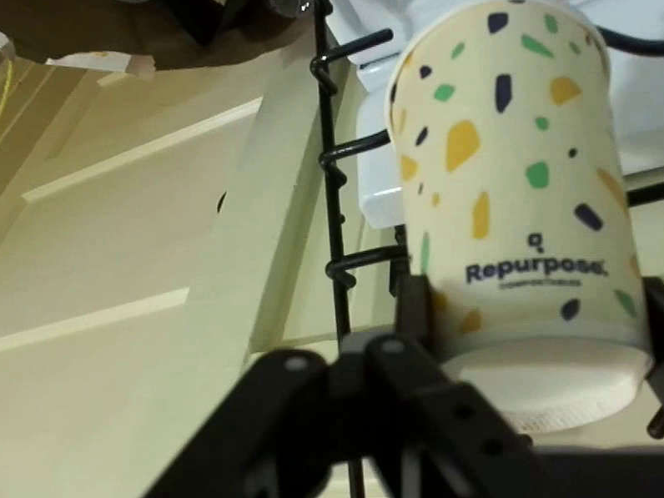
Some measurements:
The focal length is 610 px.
Q1. How far off is the surface at [202, 111] from whoever took this picture (inches)? No need to be exact. Say it as you would aloud.
A1. Forty-seven inches.

Q2. checking depth order, the surface at [208, 490] or the surface at [110, 454] nearer the camera?
A2. The surface at [208, 490].

Q3. Which is at less depth: the surface at [127, 97] or the surface at [460, 226]?
A3. The surface at [460, 226].

Q4. How far from the surface at [209, 53] is the surface at [127, 97] (inches)? No need to be exact. Say it as you would aloud.
A4. Thirty-seven inches.

Q5. In this picture, how far from the camera is the surface at [209, 53] (inches)? No need to be exact. Say it as you would aloud.
A5. Twenty-five inches.

